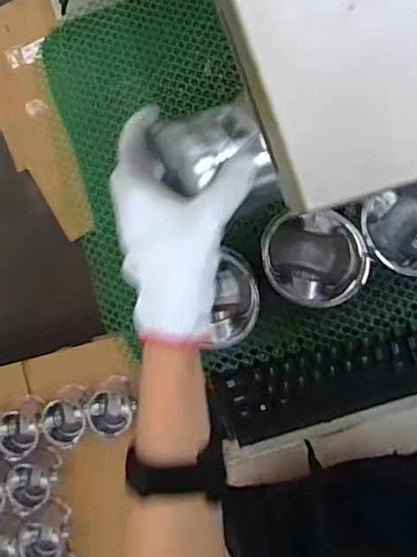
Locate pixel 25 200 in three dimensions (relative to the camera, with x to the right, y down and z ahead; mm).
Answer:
(-599, -262, 1669)

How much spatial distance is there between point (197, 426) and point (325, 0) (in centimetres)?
30.3

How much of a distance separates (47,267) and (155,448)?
1.514 metres

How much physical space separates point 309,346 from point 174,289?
284 mm

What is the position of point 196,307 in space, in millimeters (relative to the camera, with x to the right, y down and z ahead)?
(-9, 14, 365)

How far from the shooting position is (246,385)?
2.266 ft

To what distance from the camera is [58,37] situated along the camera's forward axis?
57.8 cm

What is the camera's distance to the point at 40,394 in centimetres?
122.7

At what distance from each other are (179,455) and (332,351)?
0.338 metres

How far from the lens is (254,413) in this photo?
2.287ft

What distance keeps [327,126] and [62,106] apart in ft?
1.686

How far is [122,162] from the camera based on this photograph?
1.284 feet

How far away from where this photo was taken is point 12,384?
122.2 centimetres

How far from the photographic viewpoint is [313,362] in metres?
0.683

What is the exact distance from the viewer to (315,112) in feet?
0.476

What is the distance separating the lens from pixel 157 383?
0.374m

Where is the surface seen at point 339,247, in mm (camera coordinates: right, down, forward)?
(127, -37, 544)
